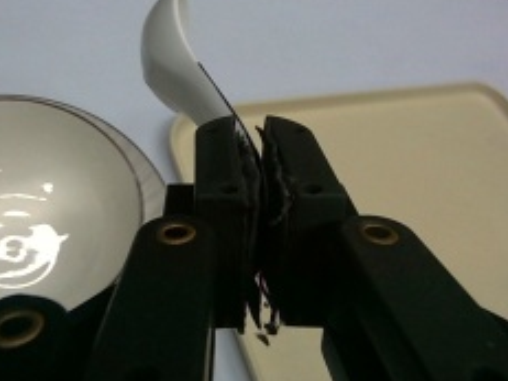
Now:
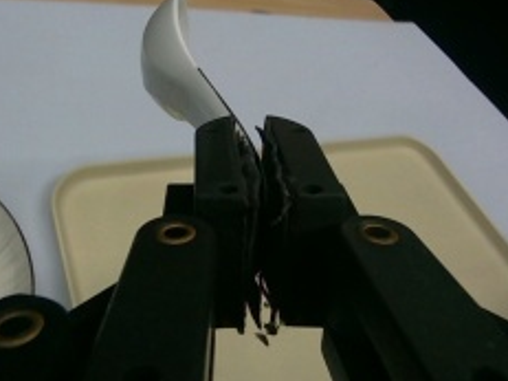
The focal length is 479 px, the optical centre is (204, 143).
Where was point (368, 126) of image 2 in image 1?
[442, 72]
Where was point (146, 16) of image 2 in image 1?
out of view
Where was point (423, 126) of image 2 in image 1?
[493, 73]
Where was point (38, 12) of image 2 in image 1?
out of view
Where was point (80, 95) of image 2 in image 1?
hidden
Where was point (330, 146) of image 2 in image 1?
[412, 92]
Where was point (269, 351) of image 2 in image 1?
hidden
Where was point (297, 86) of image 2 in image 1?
[373, 31]
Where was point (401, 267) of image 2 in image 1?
on the gripper
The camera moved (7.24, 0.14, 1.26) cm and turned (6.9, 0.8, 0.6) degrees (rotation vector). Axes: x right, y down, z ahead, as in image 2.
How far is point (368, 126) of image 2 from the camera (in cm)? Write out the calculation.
In image 1: (442, 72)
Lens distortion: small
Corrected for the turn = (442, 72) rotated by (-6.9, -0.8, -0.6) degrees = (431, 128)
Parallax in x = 431 - 368 = 63 px
Pixels from centre = 431 - 204 = 227 px
Depth = (focal length * move right - pixels from centre * move ahead) / parallax = (479 * 7.24 - 227 * 1.26) / 63 = (3467.96 - 286.02) / 63 = 3181.94 / 63 = 50.5 cm
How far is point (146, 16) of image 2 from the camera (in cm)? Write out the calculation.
In image 1: out of view, so can't triangulate
Depth ≈ 50.6 cm
